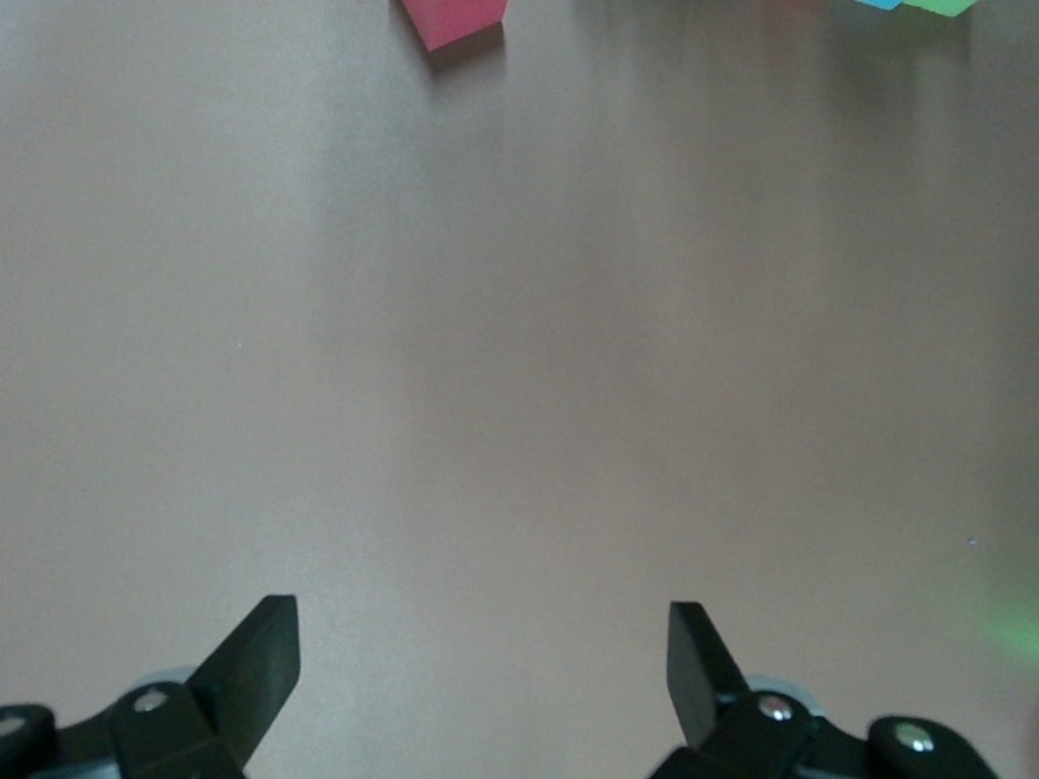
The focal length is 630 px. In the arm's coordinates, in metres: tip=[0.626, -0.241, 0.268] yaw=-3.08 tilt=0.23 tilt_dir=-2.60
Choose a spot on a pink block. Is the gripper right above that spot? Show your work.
Pink block: at (434, 25)
Spot straight below the gripper: (428, 496)
Error right in the picture ≈ 0.007 m
Error up in the picture ≈ 0.309 m
Picture right, in the arm's axes = (cos(yaw), sin(yaw)) = (cos(-3.08), sin(-3.08)) = (-0.998, -0.062)
Picture up, in the arm's axes = (-sin(yaw), cos(yaw)) = (0.062, -0.998)
Move = error right · picture right + error up · picture up = 0.007 · (-0.998, -0.062) + 0.309 · (0.062, -0.998) = (0.012, -0.309) m
Goal = tip + move = (0.626, -0.241) + (0.012, -0.309) = (0.638, -0.550) m
Distance to move = √(0.012² + (-0.309)²) = 0.309 m
Lined up (within 0.02 m)? 0.309 ≥ 0.02, so no
